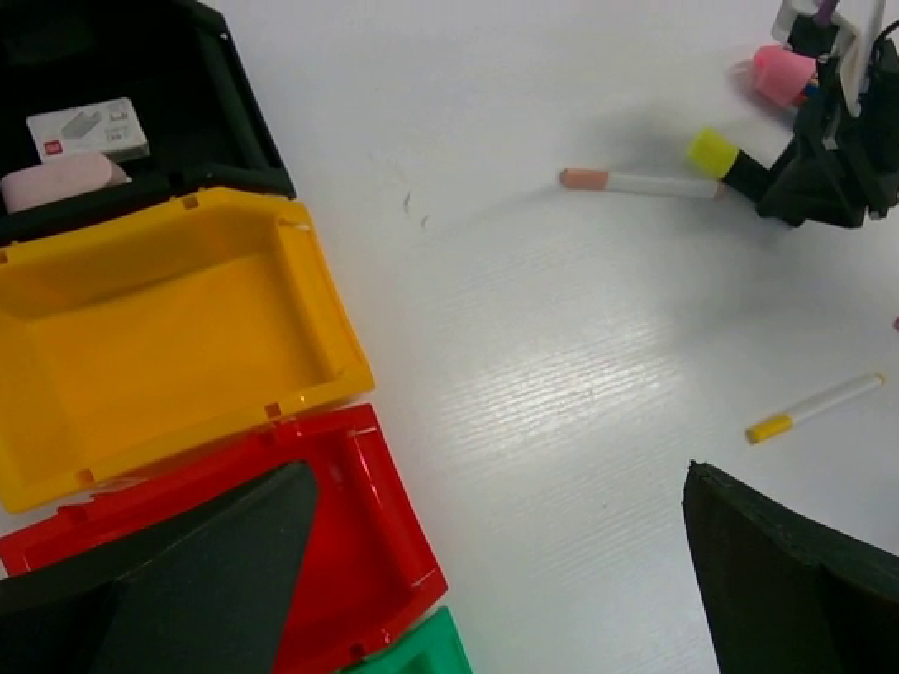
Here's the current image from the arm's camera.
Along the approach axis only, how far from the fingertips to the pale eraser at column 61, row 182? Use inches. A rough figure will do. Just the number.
9
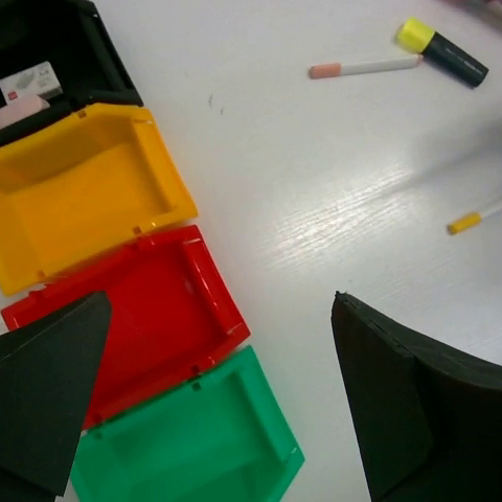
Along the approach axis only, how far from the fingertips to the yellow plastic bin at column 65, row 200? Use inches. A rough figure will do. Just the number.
9
